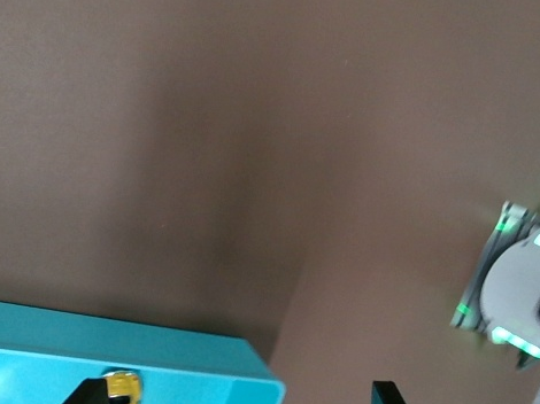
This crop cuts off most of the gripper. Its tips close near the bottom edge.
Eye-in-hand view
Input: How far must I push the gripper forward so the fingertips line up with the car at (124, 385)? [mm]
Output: 307 millimetres
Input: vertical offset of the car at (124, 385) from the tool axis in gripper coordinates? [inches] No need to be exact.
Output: 6 inches down
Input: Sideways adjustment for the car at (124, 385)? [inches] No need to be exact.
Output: 6 inches left
